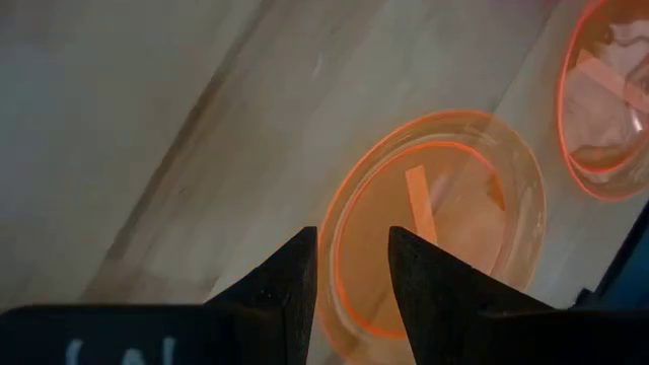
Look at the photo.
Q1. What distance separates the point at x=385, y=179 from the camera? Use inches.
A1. Roughly 6.7 inches from the viewpoint.

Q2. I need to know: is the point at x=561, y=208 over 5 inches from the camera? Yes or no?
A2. Yes.

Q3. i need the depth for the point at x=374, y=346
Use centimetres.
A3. Roughly 19.3 centimetres from the viewpoint.

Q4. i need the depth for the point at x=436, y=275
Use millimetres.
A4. Roughly 71 millimetres.

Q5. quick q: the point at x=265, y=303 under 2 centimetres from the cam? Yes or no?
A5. No.

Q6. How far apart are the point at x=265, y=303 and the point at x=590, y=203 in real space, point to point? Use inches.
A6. About 11.4 inches apart.

